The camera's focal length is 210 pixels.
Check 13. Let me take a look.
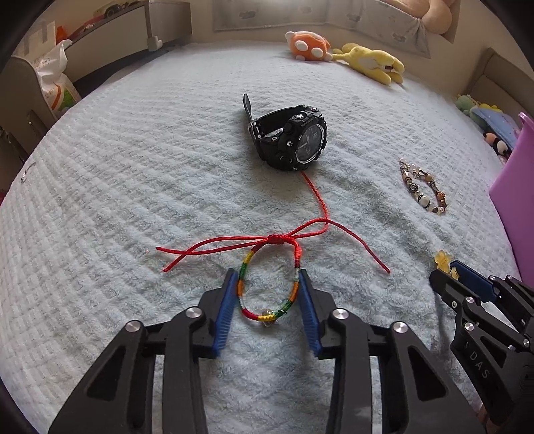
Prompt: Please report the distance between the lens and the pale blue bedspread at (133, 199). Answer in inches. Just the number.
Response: 5.8

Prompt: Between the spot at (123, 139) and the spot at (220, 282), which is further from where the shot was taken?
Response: spot at (123, 139)

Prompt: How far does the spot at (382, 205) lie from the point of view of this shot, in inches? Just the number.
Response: 6.1

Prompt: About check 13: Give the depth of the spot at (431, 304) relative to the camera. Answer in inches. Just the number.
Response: 4.2

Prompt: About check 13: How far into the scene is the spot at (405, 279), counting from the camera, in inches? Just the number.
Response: 4.7

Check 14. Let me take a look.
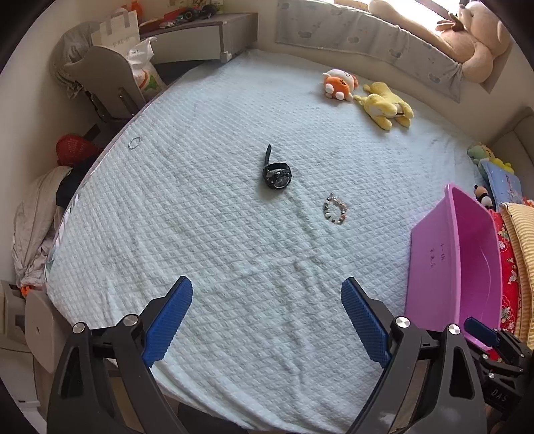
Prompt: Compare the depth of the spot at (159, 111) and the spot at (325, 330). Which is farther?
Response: spot at (159, 111)

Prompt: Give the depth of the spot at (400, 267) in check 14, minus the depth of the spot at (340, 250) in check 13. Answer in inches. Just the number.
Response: 11.3

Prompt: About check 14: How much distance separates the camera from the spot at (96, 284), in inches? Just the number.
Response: 13.8

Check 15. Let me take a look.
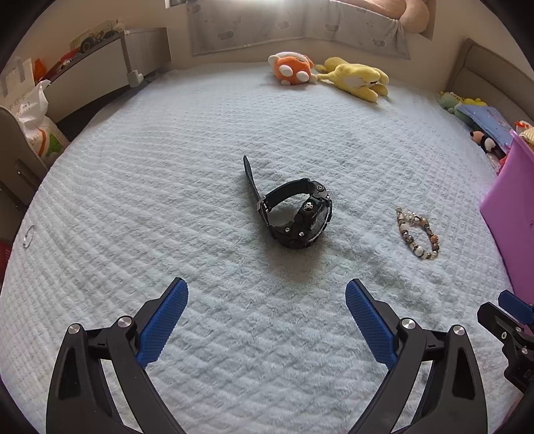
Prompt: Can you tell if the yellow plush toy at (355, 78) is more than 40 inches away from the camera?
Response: no

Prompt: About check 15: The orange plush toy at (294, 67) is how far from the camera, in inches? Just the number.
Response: 17.7

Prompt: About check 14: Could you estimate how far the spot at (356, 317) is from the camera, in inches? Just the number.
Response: 3.7

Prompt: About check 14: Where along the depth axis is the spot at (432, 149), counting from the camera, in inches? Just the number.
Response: 24.8

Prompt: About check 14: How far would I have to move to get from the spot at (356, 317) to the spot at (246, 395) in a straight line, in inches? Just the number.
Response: 13.9

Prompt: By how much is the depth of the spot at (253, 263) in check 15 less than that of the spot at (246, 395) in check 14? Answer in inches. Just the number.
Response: 4.1

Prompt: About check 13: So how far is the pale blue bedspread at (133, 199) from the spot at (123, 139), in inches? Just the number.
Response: 4.7

